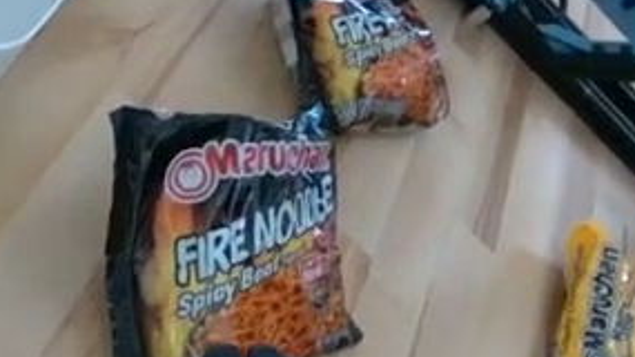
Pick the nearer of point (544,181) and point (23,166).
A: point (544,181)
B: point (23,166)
B
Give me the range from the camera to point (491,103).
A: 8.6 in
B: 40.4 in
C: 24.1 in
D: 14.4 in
C
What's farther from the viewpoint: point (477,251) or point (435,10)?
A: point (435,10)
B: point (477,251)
A
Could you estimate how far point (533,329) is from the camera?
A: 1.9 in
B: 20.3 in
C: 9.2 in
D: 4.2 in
B
